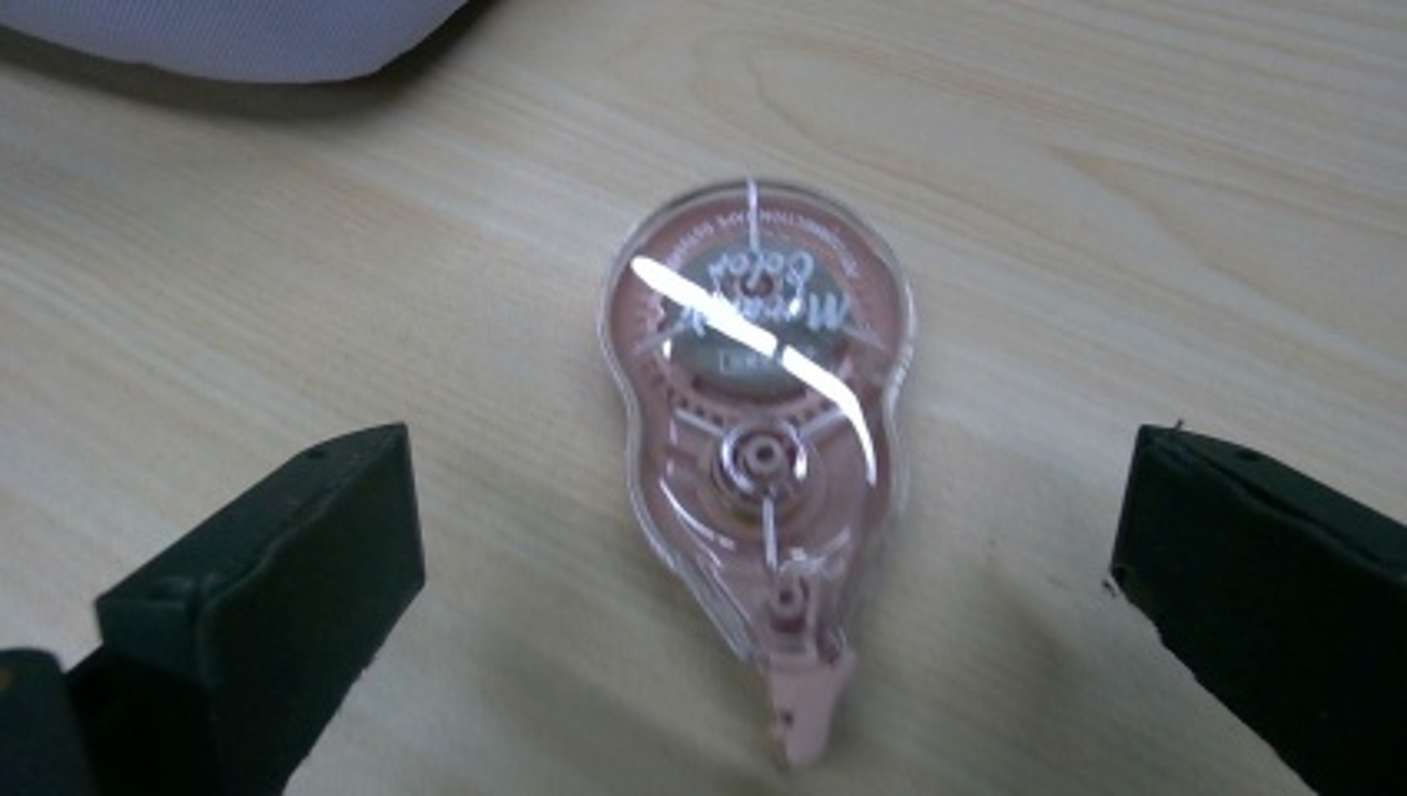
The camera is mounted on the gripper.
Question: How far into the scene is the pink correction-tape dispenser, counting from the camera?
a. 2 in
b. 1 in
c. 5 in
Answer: c. 5 in

